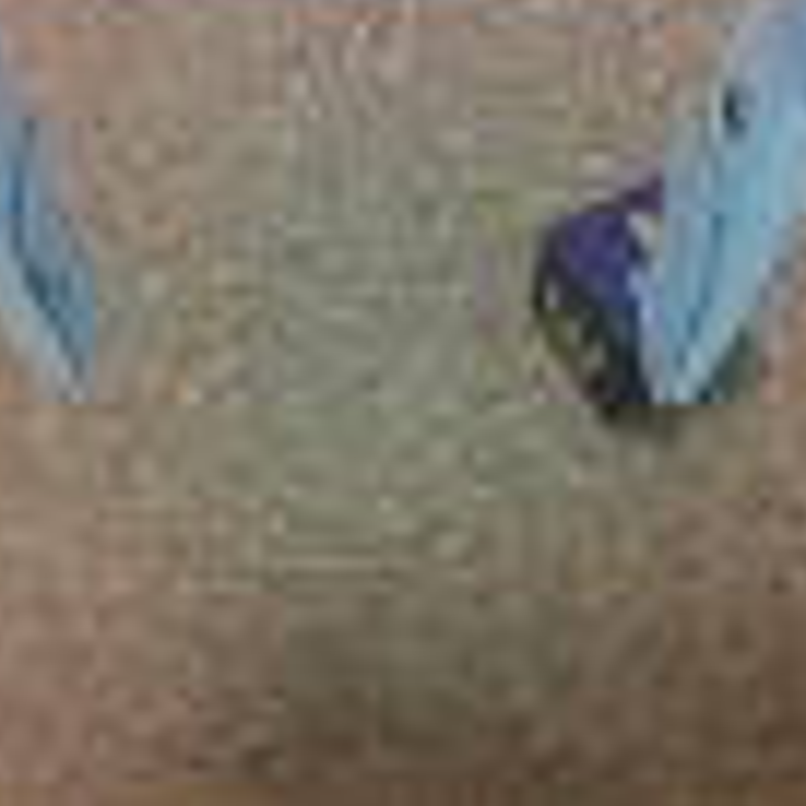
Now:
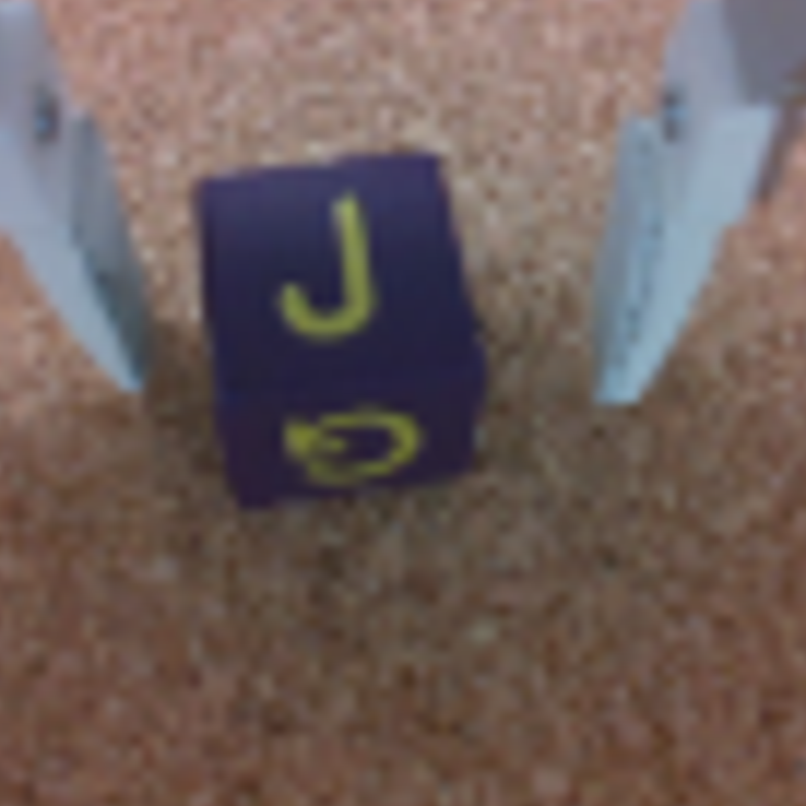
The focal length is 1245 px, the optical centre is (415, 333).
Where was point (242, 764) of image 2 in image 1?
[681, 557]
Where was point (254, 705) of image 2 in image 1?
[671, 525]
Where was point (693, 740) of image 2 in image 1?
out of view
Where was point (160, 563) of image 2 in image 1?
[574, 467]
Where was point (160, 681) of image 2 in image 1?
[610, 530]
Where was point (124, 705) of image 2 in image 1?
[598, 548]
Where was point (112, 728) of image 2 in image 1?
[598, 563]
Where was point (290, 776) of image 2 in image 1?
[710, 554]
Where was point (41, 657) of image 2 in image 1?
[536, 539]
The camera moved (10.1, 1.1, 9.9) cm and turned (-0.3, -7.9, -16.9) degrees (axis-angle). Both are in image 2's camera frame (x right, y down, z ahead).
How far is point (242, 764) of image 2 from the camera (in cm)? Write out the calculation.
In image 1: (681, 557)
Lens distortion: small
Without the rotation = (681, 557) rotated by (0.3, 7.9, 16.9) degrees = (784, 654)
Disparity in x = 784 - 242 = 542 px
Pixels from centre = 784 - 415 = 369 px
Depth = (focal length × move right - pixels from centre × move ahead) / disparity = (1245 × 10.1 - 369 × 9.9) / 542 = (12574.5 - 3653.1) / 542 = 8921.4 / 542 = 16.5 cm
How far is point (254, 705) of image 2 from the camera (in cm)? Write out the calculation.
In image 1: (671, 525)
Lens distortion: small
Without the rotation = (671, 525) rotated by (0.3, 7.9, 16.9) degrees = (784, 619)
Disparity in x = 784 - 254 = 530 px
Pixels from centre = 784 - 415 = 369 px
Depth = (focal length × move right - pixels from centre × move ahead) / disparity = (1245 × 10.1 - 369 × 9.9) / 530 = (12574.5 - 3653.1) / 530 = 8921.4 / 530 = 16.8 cm
